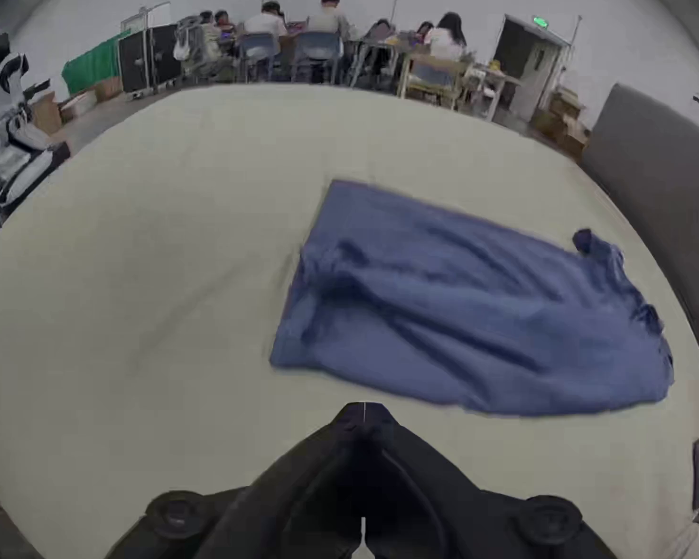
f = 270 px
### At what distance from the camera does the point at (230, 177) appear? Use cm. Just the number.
38.4

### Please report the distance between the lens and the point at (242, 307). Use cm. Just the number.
24.1

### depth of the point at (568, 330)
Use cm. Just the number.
25.2

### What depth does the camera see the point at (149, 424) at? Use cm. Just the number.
16.0

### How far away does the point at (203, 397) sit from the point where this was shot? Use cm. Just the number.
18.4

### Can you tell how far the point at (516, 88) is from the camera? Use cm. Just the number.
461.1

